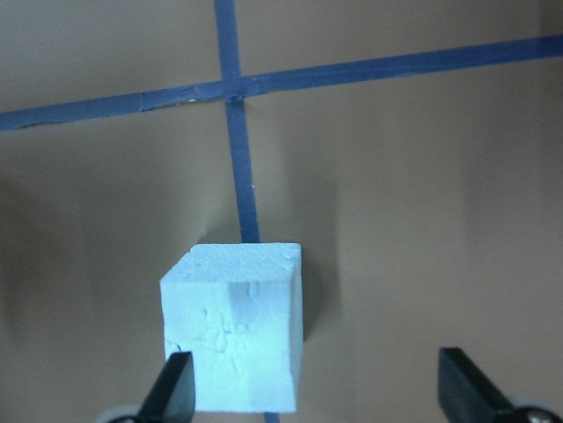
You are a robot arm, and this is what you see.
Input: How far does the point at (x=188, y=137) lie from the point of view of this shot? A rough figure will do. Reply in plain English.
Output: 0.22 metres or so.
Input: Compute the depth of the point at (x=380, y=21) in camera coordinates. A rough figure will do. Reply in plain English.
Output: Somewhere near 0.20 metres.
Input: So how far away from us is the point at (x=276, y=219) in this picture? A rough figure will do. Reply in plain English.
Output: The camera is 0.22 metres from the point at (x=276, y=219).
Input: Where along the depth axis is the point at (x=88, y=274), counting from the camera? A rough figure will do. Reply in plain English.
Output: The depth is 0.24 metres.
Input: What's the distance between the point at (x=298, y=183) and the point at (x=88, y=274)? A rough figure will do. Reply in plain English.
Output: My estimate is 0.13 metres.
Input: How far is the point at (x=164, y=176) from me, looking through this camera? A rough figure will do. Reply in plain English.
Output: Roughly 0.22 metres.
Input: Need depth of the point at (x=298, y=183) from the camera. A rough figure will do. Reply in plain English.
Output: 0.22 metres, roughly.
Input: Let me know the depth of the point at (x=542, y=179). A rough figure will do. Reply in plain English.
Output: I'd say 0.21 metres.
